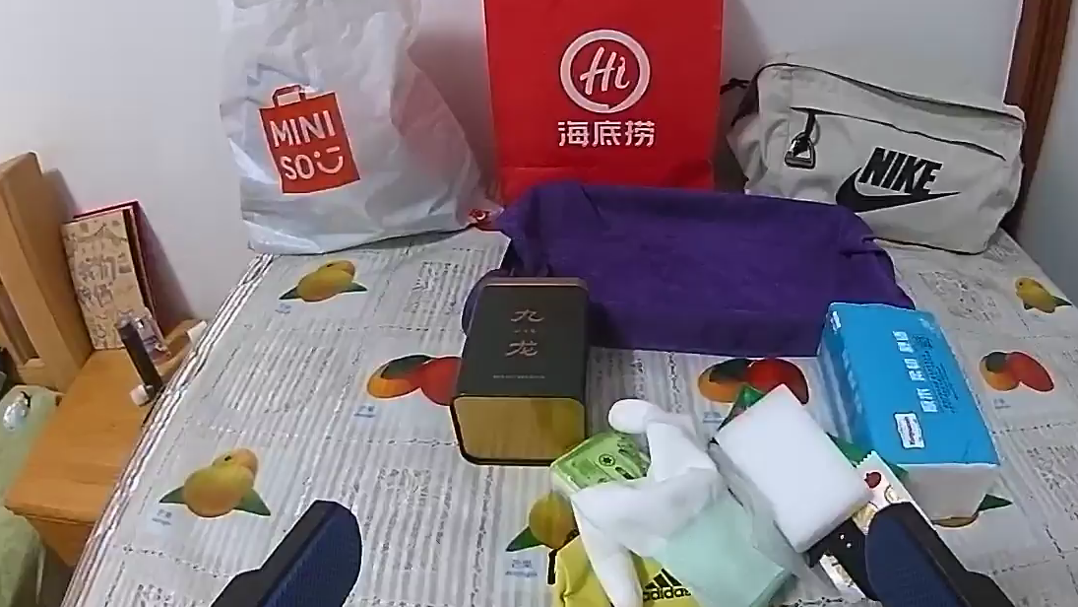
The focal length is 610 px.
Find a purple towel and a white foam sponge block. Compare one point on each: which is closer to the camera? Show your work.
Purple towel: pixel (726, 274), depth ≈ 54.4 cm
White foam sponge block: pixel (802, 478), depth ≈ 30.3 cm
Depths: 30.3 < 54.4
Closer: white foam sponge block
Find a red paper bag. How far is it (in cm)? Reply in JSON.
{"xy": [605, 46], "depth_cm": 52.7}
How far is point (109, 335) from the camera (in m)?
0.691
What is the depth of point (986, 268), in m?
0.589
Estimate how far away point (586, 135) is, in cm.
58.5
